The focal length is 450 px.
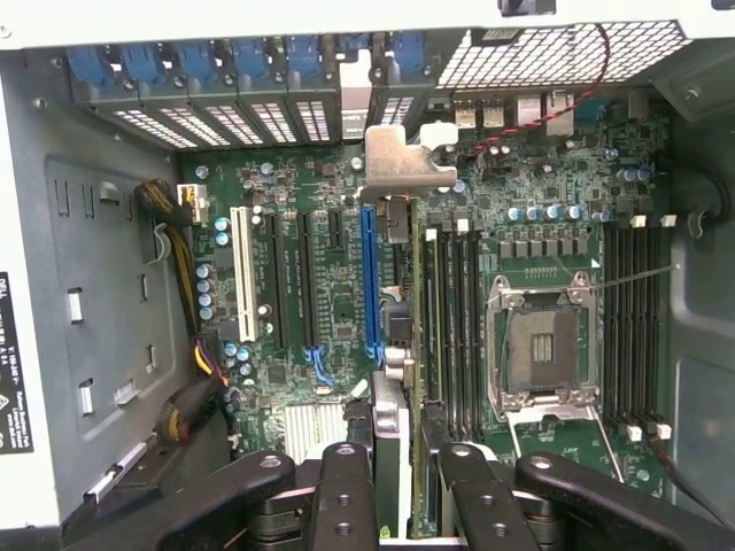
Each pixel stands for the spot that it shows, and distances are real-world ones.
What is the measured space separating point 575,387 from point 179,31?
1.003 ft

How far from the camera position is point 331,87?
18.6 cm

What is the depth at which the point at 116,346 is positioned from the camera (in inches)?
8.22

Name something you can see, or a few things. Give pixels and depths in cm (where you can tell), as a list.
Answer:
- green motherboard (333, 288): 30.1 cm
- gpu (391, 413)

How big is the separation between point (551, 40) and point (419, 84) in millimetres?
64

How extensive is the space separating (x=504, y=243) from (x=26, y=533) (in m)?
0.278

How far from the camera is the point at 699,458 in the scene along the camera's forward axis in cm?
29.3

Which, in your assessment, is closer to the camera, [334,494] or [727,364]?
[334,494]

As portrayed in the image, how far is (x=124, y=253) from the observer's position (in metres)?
0.222

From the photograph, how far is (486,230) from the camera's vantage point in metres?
0.301

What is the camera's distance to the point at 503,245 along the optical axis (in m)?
0.297

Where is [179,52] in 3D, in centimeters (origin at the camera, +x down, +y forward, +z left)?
(-8.6, 16.8, 7.0)

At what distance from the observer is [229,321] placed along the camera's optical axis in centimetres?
29.8

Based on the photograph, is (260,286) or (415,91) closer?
(415,91)

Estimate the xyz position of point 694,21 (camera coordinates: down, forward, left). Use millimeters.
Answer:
(-95, 163, -119)

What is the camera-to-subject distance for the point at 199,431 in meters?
0.248

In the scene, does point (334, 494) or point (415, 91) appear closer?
point (334, 494)

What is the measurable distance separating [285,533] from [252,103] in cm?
16.7
